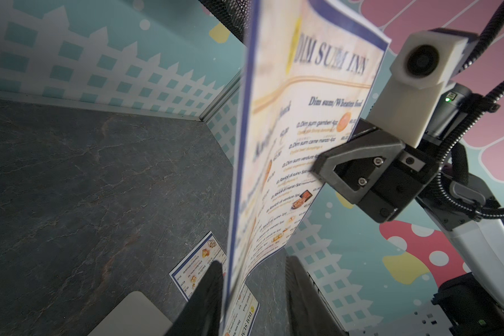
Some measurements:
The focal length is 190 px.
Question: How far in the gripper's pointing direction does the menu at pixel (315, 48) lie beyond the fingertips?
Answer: 2 centimeters along the approach axis.

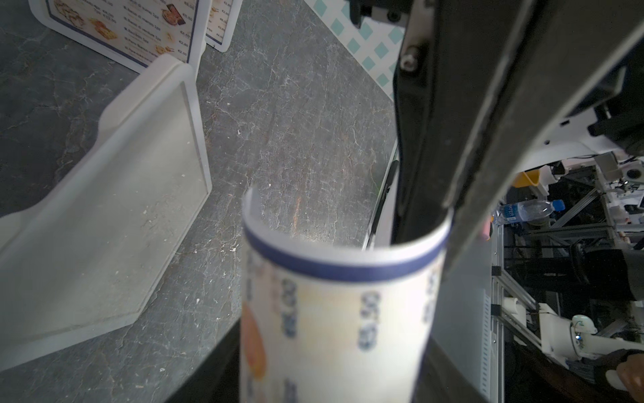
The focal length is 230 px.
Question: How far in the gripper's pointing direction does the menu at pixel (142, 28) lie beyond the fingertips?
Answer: 26 centimeters along the approach axis.

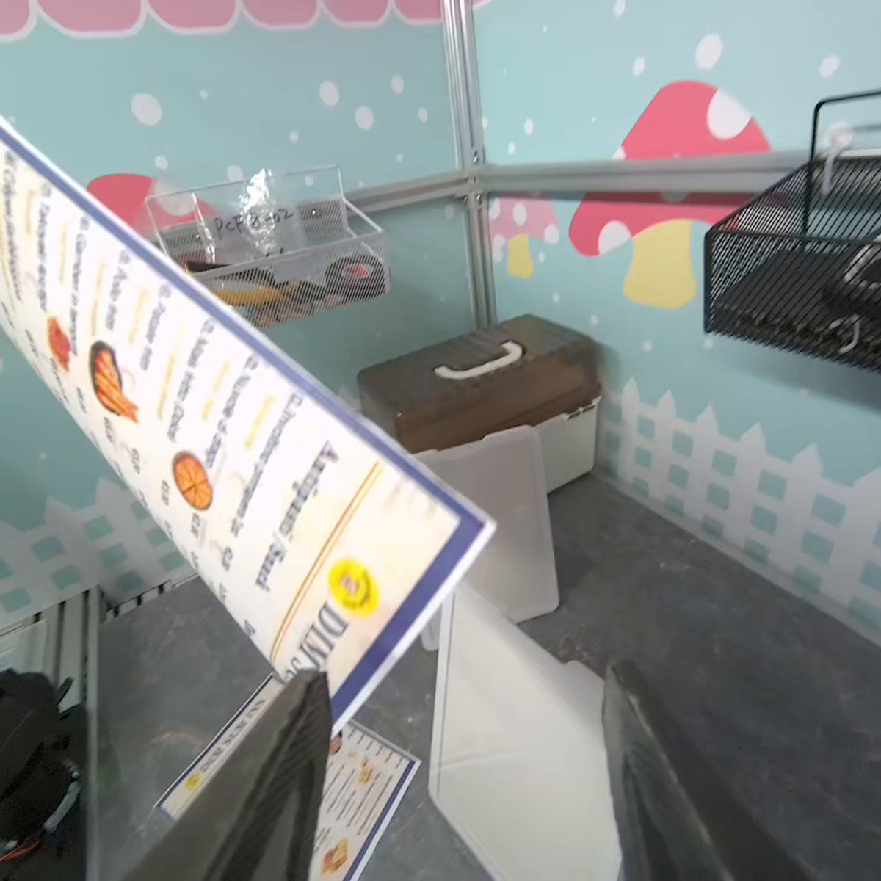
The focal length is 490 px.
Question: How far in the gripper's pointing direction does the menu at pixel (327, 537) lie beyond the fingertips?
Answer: 4 centimeters along the approach axis.

